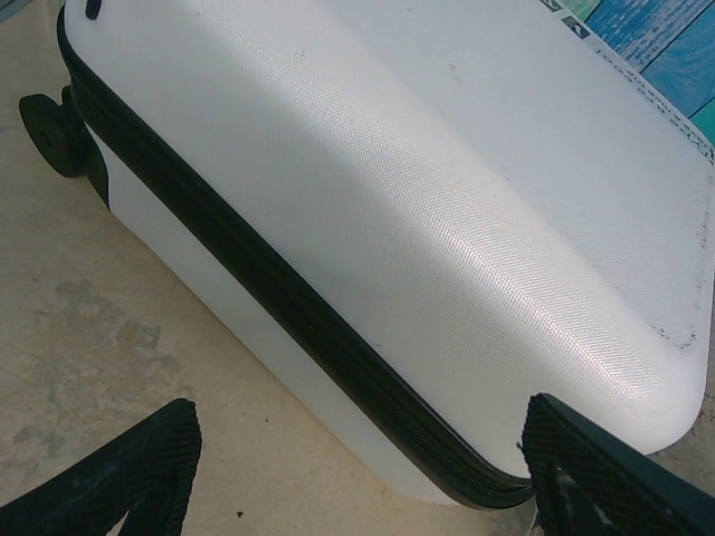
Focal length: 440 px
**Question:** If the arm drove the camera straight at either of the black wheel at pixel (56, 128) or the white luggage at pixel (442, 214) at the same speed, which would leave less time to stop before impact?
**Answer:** the white luggage

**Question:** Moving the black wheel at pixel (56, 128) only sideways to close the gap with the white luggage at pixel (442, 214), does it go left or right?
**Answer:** right

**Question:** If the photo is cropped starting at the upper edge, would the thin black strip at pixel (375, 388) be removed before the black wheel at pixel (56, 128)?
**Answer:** no

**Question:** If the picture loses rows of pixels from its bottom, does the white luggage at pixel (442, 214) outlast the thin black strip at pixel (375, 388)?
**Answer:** yes

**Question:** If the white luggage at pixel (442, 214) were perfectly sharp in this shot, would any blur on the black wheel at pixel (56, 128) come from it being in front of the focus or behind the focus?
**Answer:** behind the focus

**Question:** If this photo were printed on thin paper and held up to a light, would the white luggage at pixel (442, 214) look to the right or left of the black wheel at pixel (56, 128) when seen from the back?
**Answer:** left

